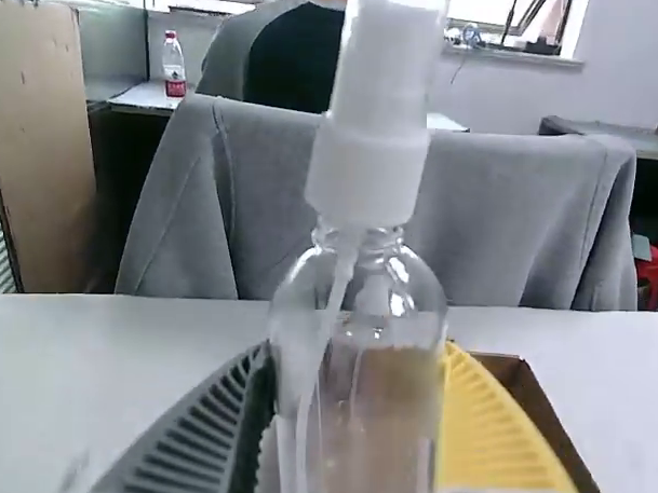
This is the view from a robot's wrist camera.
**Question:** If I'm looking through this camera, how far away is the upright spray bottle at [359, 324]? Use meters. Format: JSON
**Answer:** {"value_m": 0.103}

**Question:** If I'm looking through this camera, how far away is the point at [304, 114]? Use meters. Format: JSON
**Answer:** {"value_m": 0.448}

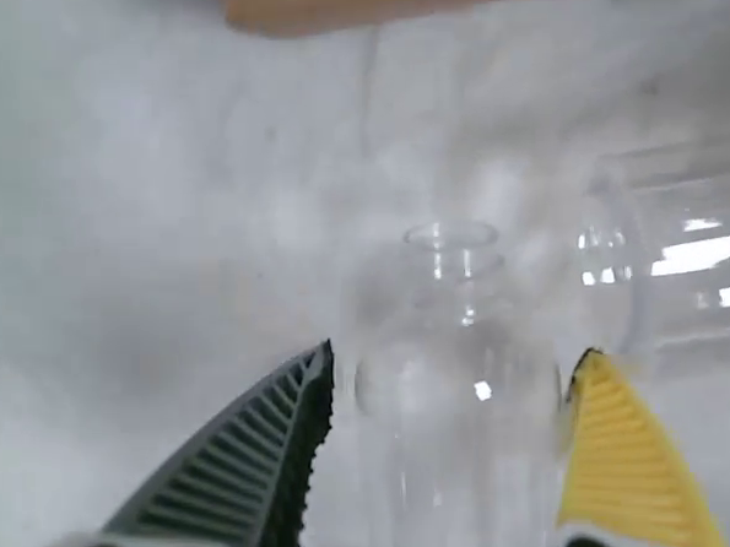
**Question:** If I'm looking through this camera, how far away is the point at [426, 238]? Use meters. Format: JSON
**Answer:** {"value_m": 0.131}

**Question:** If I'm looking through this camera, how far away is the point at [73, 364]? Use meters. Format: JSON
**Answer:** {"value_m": 0.143}

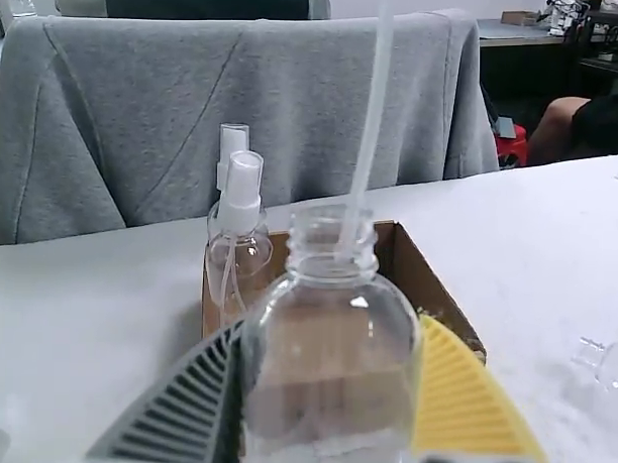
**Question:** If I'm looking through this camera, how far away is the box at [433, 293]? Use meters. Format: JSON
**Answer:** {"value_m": 0.320}

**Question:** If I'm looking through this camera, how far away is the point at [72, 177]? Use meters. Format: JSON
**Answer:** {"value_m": 0.440}

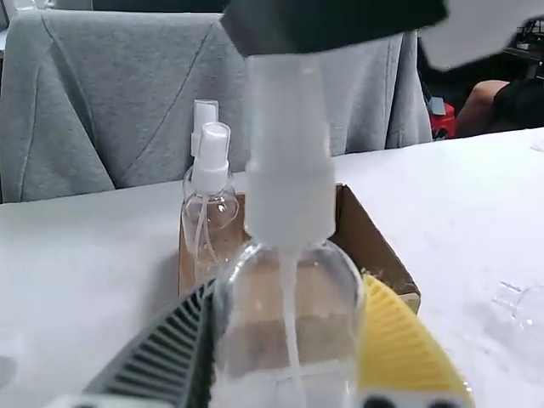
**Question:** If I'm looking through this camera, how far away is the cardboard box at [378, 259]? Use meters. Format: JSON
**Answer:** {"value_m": 0.318}

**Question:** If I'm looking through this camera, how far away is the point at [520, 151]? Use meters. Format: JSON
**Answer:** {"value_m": 0.612}

